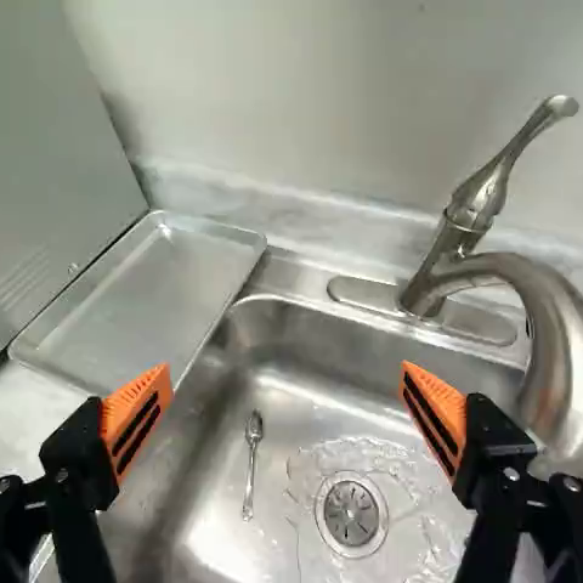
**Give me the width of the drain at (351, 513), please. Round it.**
11 centimetres, roughly.

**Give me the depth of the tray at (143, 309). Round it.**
42 centimetres or so.

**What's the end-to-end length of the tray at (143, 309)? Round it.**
I'd say 31 centimetres.

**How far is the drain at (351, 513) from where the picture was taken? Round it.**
It's 44 centimetres away.

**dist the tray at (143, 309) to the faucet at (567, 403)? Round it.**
Looks like 44 centimetres.

